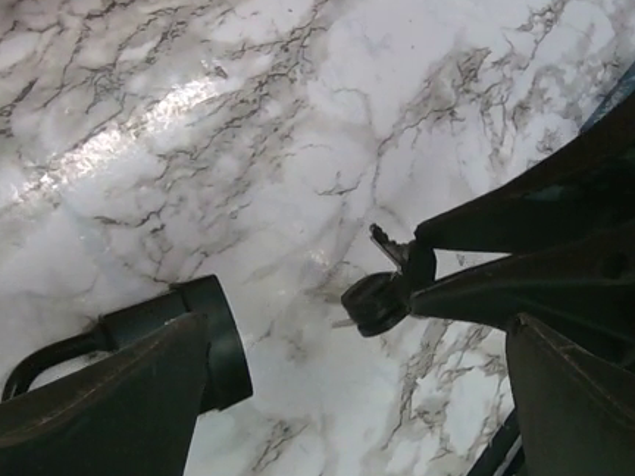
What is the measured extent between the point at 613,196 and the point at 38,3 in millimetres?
237

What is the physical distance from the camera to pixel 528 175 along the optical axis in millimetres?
193

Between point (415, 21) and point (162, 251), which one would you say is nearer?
point (162, 251)

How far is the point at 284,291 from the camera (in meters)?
0.295

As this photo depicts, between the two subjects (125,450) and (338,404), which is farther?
(338,404)

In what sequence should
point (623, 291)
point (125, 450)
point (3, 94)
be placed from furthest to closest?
1. point (3, 94)
2. point (623, 291)
3. point (125, 450)

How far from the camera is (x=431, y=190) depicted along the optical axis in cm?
35.5

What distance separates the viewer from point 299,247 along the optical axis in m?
0.302

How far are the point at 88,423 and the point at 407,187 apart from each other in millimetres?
275

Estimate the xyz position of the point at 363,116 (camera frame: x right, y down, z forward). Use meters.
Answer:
(0.027, -0.070, 0.333)

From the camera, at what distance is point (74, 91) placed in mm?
253

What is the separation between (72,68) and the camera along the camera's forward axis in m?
0.254

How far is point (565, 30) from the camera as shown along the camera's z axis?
0.453m

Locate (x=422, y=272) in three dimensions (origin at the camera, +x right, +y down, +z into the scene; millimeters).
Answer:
(40, 13, 218)

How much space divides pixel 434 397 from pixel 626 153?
0.701 ft

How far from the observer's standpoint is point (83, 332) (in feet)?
0.802

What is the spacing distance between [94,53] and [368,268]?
0.554ft

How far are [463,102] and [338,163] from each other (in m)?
0.115

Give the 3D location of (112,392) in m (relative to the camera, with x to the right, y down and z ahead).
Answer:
(-0.034, 0.026, 0.100)

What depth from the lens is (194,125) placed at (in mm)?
279

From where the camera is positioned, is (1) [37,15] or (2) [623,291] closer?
(2) [623,291]

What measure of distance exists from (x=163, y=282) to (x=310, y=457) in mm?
116

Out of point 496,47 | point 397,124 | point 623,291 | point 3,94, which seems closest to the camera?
point 623,291
